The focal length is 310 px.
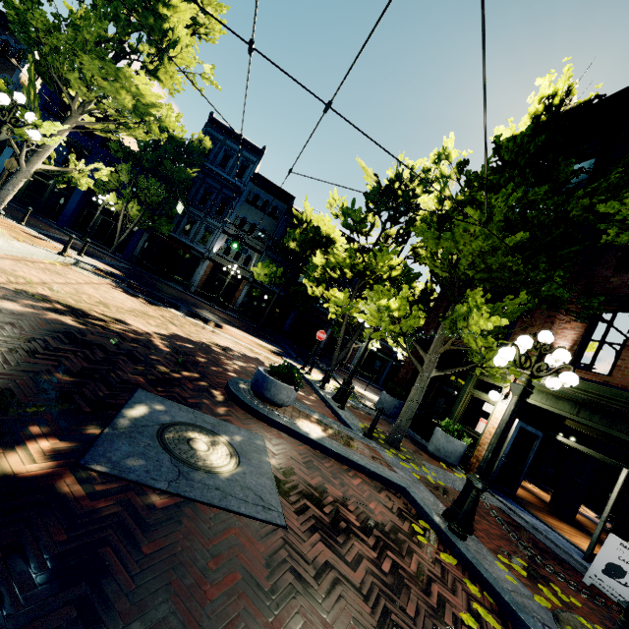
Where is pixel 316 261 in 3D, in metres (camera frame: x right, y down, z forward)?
(0.10, -2.24, 13.41)

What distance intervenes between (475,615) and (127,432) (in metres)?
4.31

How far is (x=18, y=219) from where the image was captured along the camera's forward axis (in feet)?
54.4

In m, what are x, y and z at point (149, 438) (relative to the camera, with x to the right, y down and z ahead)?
(-1.86, 1.40, 3.55)

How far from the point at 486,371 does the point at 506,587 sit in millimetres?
4966

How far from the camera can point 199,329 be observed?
39.2 feet

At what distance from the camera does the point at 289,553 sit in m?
2.94

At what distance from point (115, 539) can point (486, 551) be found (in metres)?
5.29

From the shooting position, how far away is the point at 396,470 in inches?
263

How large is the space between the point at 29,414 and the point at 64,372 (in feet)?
3.84

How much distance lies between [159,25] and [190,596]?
12.6 meters

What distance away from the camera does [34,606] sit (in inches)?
64.6

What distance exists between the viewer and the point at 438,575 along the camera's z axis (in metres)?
3.85

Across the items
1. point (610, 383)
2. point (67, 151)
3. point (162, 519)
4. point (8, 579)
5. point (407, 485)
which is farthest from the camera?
point (67, 151)

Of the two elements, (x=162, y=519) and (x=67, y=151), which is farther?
(x=67, y=151)

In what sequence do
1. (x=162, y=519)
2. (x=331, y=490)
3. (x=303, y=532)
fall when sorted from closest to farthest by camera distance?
1. (x=162, y=519)
2. (x=303, y=532)
3. (x=331, y=490)

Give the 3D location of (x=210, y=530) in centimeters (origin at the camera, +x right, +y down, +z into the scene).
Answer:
(-90, 188, 273)

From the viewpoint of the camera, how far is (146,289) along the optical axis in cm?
1544

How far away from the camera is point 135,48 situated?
8.97 meters

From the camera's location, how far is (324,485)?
4.66 metres

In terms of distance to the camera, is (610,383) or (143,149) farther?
(143,149)

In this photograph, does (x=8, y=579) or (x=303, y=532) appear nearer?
(x=8, y=579)

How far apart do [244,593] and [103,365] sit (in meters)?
3.92
